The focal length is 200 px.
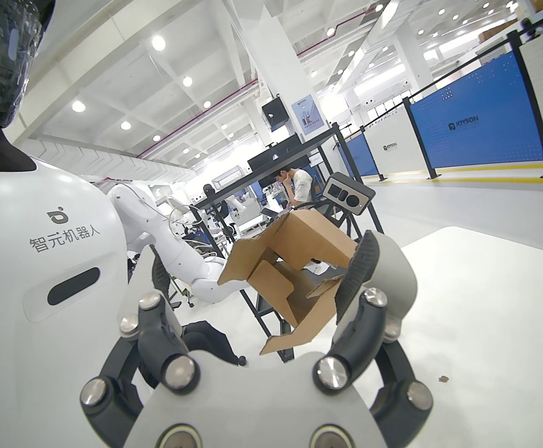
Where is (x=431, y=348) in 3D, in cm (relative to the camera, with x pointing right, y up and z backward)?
(28.5, -22.9, -34.8)

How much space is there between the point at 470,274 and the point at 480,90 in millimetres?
1795

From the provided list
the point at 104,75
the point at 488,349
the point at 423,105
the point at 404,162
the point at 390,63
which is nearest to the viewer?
the point at 488,349

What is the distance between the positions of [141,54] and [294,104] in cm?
251.7

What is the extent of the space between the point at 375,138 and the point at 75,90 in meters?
4.039

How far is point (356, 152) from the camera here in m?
3.091

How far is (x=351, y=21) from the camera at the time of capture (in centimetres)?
475.5

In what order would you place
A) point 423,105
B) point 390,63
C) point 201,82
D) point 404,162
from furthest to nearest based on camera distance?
1. point 390,63
2. point 201,82
3. point 404,162
4. point 423,105

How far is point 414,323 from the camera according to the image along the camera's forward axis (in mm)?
404

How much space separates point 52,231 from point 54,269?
0.041 meters

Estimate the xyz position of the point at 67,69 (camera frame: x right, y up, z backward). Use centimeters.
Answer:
(-256.4, 188.7, -233.6)

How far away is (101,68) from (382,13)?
583.3 cm

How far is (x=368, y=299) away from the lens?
75mm

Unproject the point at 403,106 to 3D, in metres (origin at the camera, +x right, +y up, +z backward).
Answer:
(1.393, 1.172, -2.080)

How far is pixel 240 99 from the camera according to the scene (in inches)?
189.19

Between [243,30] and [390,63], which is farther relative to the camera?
[390,63]

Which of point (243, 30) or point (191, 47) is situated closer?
point (243, 30)

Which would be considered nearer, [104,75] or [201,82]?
[104,75]

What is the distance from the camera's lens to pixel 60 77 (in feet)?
7.696

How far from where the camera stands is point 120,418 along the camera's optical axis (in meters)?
0.055

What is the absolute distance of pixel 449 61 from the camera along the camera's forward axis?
4.568 meters

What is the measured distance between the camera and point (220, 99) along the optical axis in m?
5.017

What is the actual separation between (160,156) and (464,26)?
8245 mm
